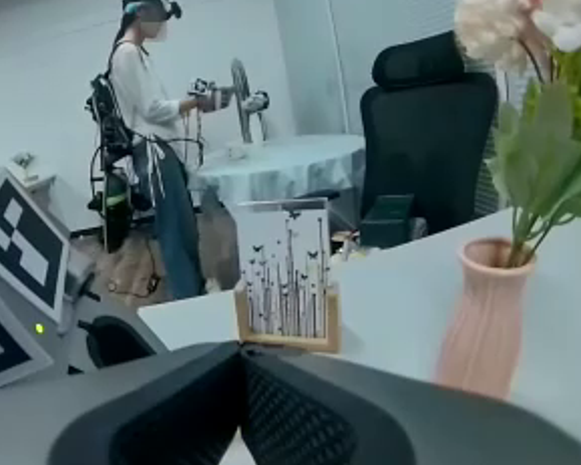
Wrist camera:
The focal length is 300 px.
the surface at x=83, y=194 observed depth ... 106.1 inches
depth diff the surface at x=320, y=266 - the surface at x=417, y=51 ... -26.8 inches
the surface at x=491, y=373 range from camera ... 7.0 inches
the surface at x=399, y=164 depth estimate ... 44.6 inches
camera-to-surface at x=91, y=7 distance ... 81.1 inches
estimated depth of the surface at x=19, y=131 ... 89.5 inches
